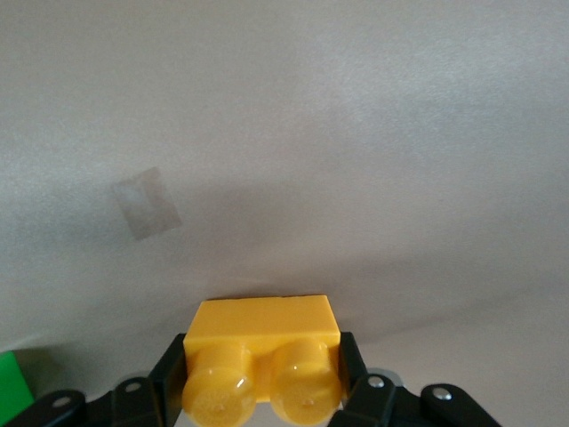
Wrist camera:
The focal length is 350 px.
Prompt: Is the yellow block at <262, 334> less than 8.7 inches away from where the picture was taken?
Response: Yep.

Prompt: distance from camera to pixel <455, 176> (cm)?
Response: 17.2 centimetres.

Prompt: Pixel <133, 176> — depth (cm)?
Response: 16.2 centimetres.

